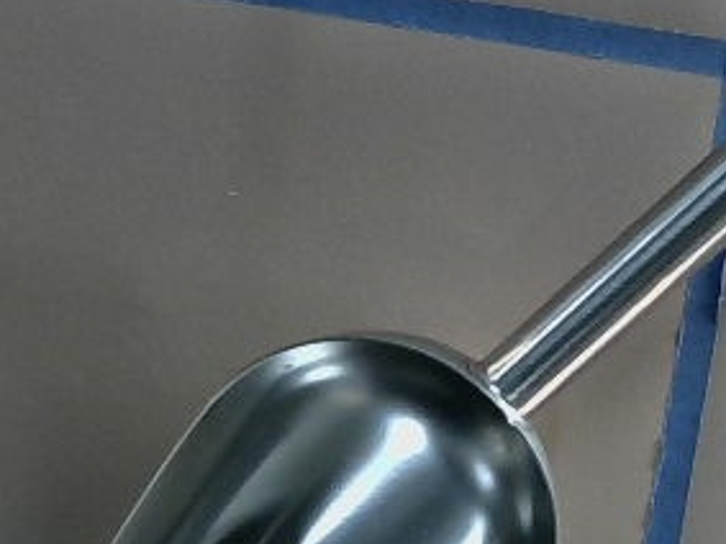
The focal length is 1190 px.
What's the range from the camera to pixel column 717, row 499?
About 32.3 centimeters.
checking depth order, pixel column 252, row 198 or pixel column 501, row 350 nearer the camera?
Pixel column 501, row 350.
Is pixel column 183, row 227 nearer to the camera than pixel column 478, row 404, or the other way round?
Pixel column 478, row 404.
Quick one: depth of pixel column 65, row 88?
About 34.1 centimeters.
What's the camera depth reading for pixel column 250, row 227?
About 33.6 centimeters.
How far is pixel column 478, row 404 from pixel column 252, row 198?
About 9.2 centimeters.
